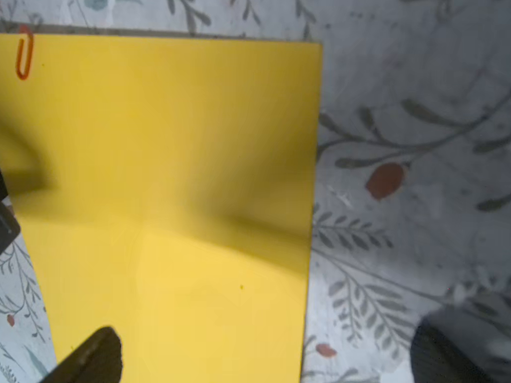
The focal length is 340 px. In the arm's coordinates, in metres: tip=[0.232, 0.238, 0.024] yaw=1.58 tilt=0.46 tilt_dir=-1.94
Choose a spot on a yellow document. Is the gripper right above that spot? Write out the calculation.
Yellow document: pixel (154, 140)
Going straight down, the gripper lands at: (295, 307)
Offset right in the image ≈ -0.051 m
Offset up in the image ≈ 0.047 m
Image right, in the arm's axes = (cos(yaw), sin(yaw)) = (cos(1.58), sin(1.58)) = (-0.009, 1.000)
Image up, in the arm's axes = (-sin(yaw), cos(yaw)) = (-1.000, -0.009)
Move = offset right × image right + offset up × image up = -0.051 × (-0.009, 1.000) + 0.047 × (-1.000, -0.009) = (-0.047, -0.051) m
New position = tip + move = (0.232, 0.238) + (-0.047, -0.051) = (0.185, 0.187) m
Length of the move = √((-0.047)² + (-0.051)²) = 0.069 m
Lined up (within 0.02 m)? 0.069 ≥ 0.02, so no
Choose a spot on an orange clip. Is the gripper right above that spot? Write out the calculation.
Orange clip: pixel (24, 29)
Going straight down, the gripper lands at: (295, 307)
Offset right in the image ≈ -0.110 m
Offset up in the image ≈ 0.081 m
Image right, in the arm's axes = (cos(yaw), sin(yaw)) = (cos(1.58), sin(1.58)) = (-0.009, 1.000)
Image up, in the arm's axes = (-sin(yaw), cos(yaw)) = (-1.000, -0.009)
Move = offset right × image right + offset up × image up = -0.110 × (-0.009, 1.000) + 0.081 × (-1.000, -0.009) = (-0.080, -0.111) m
New position = tip + move = (0.232, 0.238) + (-0.080, -0.111) = (0.152, 0.127) m
Length of the move = √((-0.080)² + (-0.111)²) = 0.137 m
Lined up (within 0.02 m)? 0.137 ≥ 0.02, so no
